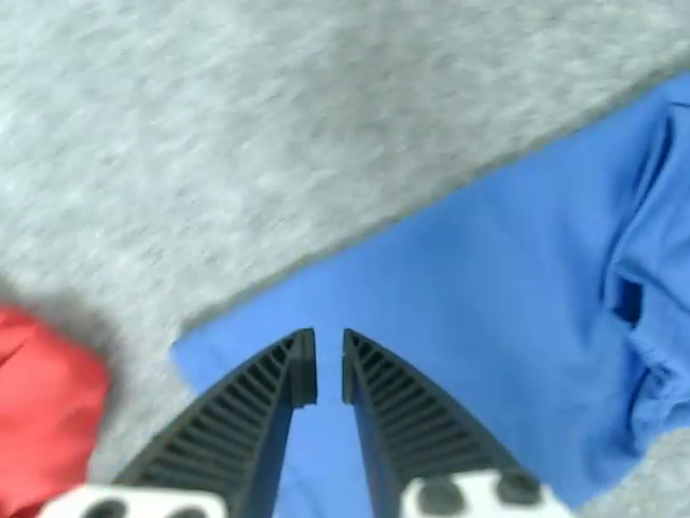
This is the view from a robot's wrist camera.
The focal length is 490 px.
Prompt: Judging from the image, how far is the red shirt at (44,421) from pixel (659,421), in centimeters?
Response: 26.3

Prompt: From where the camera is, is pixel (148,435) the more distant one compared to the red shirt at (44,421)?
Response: yes

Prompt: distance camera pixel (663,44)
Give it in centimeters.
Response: 20.7

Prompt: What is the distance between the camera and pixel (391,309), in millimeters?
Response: 227

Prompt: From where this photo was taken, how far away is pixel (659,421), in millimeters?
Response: 217

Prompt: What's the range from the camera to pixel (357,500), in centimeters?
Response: 23.9

